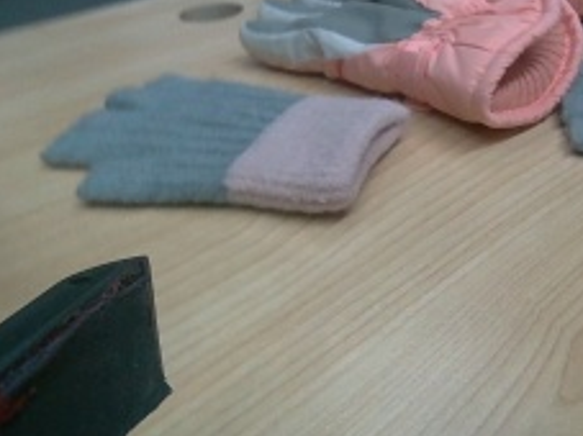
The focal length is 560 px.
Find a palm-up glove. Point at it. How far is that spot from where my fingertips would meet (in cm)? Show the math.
Where the fingertips would meet: at (422, 299), depth ≈ 11.4 cm
Palm-up glove: at (478, 57), depth ≈ 24.2 cm
Forward = object depth - fingertip depth = 24.2 - 11.4 = 12.8 cm
Right of the fingertips ≈ 3.6 cm
Down from the fingertips ≈ -9.7 cm
Total distance = √(forward² + right² + down²) = √(12.8² + 3.6² + (-9.7)²) = 16.5 cm
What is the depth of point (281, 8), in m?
0.345
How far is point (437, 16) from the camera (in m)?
0.282
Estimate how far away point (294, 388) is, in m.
0.157
